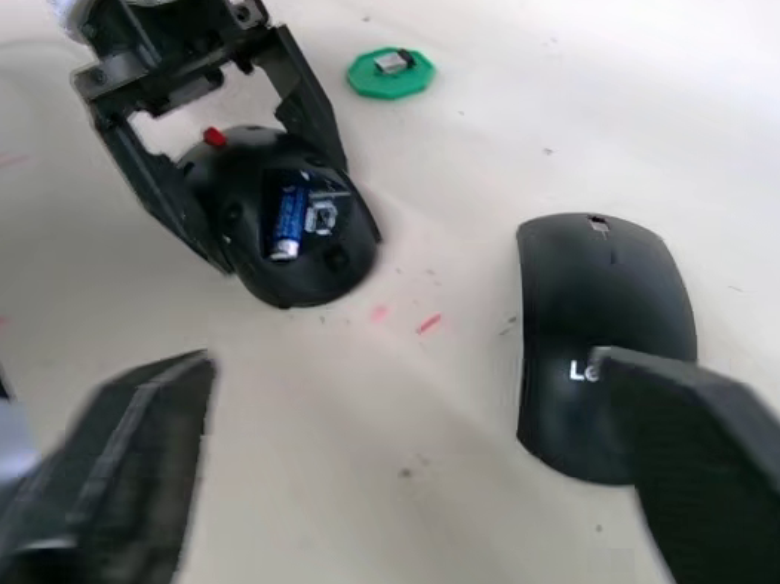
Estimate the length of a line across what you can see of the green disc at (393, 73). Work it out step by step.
Real span: about 4.7 cm
Edges: (349, 69), (432, 78)
Span in the image = sqrt((432 - 349)^2 + (78 - 69)^2) = 83 px
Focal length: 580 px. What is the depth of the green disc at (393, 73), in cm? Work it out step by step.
Distance from the camera = focal length * real span / span in the image = 580 * 4.7 / 83 = 32.8 cm
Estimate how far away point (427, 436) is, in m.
0.194
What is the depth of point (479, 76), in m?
0.323
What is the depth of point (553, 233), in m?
0.218
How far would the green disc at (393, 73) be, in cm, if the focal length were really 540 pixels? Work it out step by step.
Distance from the camera = focal length * real span / span in the image = 540 * 4.7 / 83 = 30.6 cm
